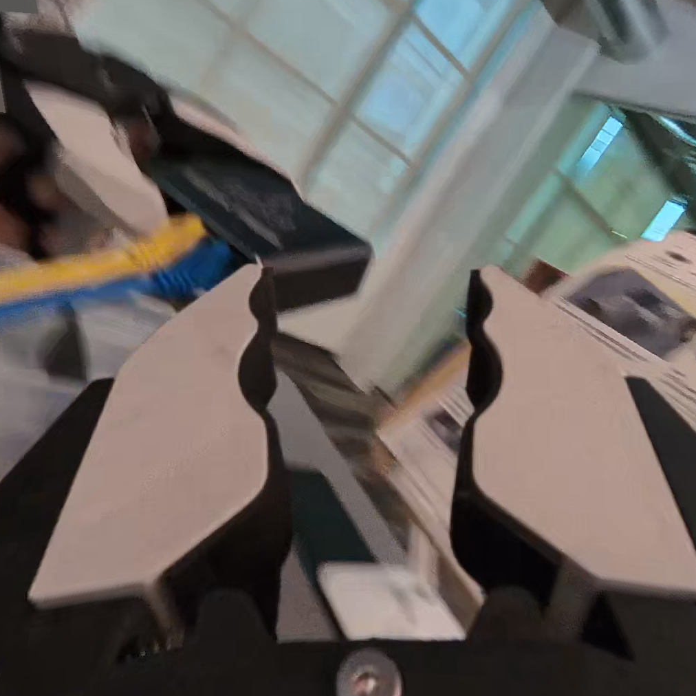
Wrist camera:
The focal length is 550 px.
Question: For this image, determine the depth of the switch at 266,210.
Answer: about 22.3 cm

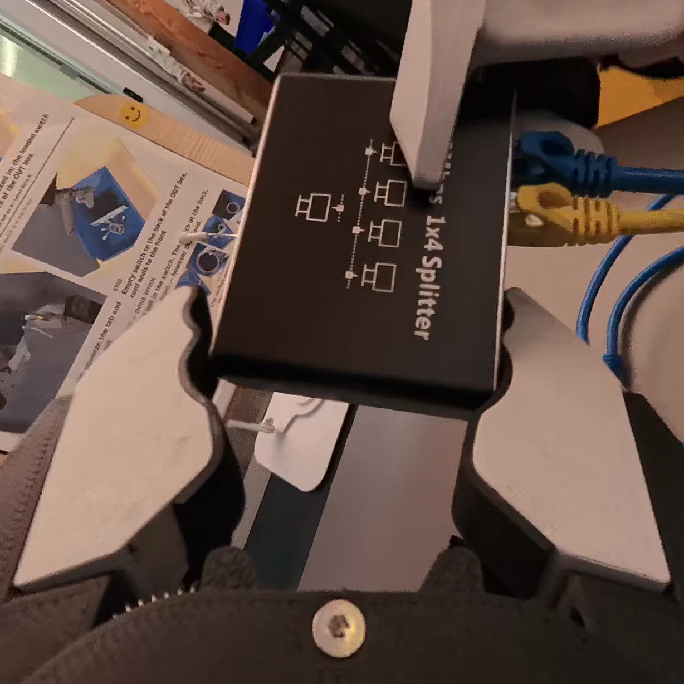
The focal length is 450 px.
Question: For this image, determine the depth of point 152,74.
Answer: about 416.0 cm

